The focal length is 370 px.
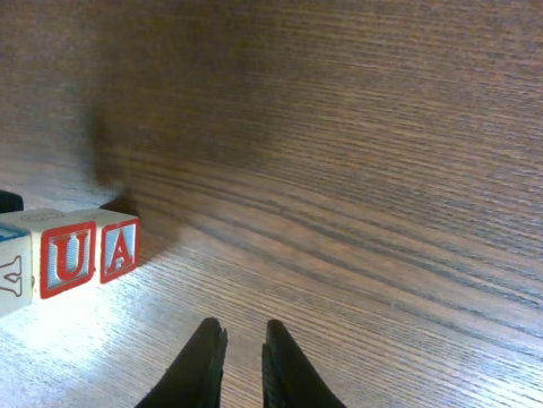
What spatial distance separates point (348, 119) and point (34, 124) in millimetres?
181

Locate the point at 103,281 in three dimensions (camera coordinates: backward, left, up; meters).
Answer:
(-0.168, 0.080, -0.037)

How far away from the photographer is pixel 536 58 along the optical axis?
0.451 feet

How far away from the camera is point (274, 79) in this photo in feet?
0.538

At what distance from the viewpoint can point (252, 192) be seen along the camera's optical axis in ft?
0.568

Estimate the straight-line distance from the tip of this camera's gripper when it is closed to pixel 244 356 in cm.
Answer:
10.0

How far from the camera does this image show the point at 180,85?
0.177 metres

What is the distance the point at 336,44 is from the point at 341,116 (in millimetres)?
29

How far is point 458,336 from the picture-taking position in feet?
0.510

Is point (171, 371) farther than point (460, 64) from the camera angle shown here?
No

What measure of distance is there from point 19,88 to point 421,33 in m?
0.218

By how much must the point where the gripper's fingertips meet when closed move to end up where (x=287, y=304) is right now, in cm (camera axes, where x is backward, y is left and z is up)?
(-8.0, -1.6, -1.3)

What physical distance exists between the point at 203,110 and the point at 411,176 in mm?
98

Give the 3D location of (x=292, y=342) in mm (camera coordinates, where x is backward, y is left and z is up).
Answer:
(-79, -4, -30)

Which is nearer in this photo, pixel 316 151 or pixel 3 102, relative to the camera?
pixel 316 151

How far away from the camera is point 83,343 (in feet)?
0.709

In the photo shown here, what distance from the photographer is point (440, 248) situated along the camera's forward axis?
0.504ft

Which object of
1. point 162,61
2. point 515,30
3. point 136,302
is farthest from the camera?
point 136,302

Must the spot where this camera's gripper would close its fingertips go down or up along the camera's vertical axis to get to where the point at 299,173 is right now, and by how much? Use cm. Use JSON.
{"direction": "up", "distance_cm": 4.8}

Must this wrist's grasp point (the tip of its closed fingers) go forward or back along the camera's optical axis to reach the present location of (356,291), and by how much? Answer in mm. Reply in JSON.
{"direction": "forward", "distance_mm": 70}

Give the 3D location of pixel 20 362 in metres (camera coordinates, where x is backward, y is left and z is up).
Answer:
(-0.235, 0.171, -0.108)

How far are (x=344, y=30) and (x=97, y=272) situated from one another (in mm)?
152

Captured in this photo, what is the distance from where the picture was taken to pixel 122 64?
7.28 inches

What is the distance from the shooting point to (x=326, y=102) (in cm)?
15.9

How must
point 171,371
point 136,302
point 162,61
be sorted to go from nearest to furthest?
point 171,371 < point 162,61 < point 136,302

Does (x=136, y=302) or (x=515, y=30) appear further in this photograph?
(x=136, y=302)
